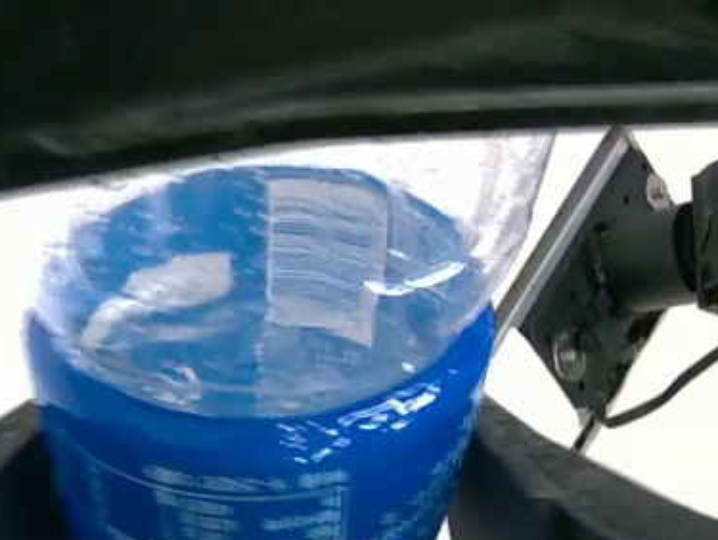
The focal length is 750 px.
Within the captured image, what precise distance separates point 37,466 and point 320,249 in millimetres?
59

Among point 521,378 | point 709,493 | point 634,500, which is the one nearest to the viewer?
point 634,500

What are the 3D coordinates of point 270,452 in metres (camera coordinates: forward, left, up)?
(0.091, 0.011, -0.022)

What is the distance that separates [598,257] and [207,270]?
0.426 meters

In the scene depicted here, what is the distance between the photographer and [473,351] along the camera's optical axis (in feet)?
0.349

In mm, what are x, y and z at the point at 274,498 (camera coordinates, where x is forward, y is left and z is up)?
(93, 11, -29)

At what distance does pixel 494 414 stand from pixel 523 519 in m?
0.021

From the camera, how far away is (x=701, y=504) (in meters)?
0.082

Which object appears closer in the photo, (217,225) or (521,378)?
(217,225)

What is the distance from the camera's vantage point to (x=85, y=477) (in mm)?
97

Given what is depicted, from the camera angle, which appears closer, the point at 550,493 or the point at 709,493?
the point at 550,493

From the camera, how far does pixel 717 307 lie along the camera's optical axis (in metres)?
0.426

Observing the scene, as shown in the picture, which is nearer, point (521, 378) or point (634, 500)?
point (634, 500)

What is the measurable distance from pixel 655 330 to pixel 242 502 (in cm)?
49.5

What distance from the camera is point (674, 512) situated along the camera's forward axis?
0.269 ft

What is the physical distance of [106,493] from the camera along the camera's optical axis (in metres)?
0.097

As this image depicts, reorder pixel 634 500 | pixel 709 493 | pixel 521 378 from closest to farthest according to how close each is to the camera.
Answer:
pixel 634 500, pixel 521 378, pixel 709 493

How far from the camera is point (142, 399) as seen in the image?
9.1 cm

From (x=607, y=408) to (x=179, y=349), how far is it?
44.3 cm

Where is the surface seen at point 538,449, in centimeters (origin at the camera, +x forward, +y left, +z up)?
(10.7, -2.5, -2.5)

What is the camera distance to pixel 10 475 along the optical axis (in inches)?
4.19

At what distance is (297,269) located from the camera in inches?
4.09

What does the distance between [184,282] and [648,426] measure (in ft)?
1.596
